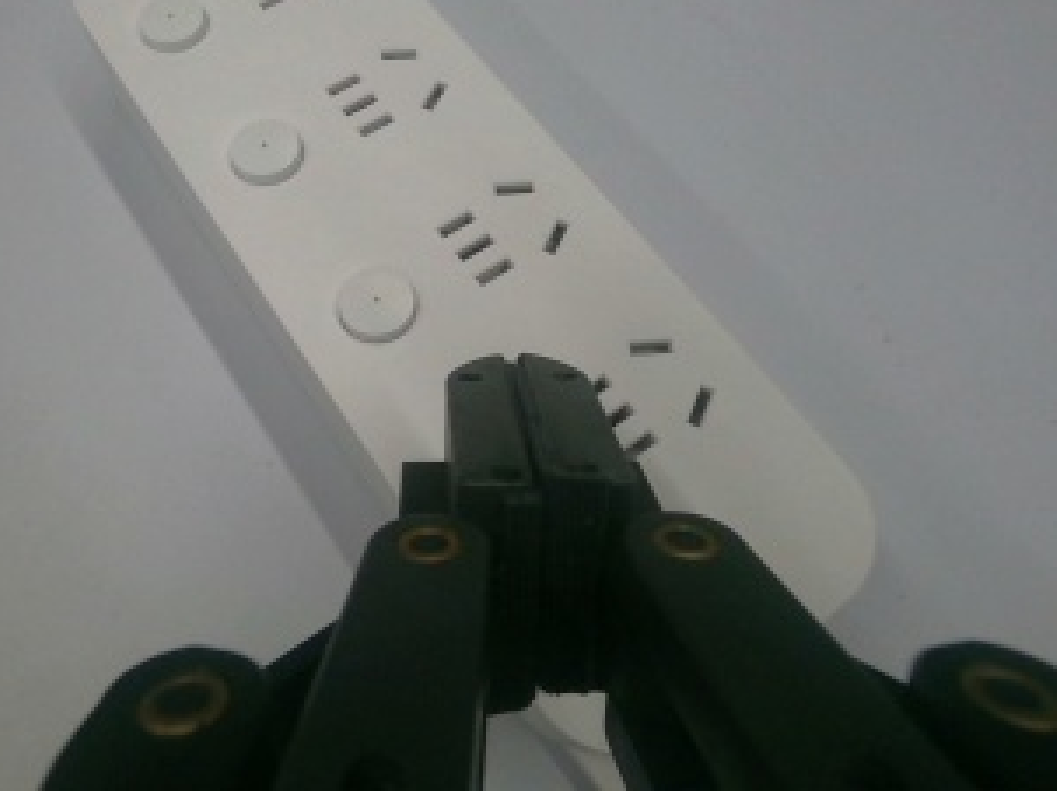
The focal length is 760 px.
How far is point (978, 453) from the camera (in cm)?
16.4
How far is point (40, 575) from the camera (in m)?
0.153
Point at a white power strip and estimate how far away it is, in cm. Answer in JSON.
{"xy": [432, 250], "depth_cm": 14.6}
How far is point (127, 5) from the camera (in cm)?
17.0
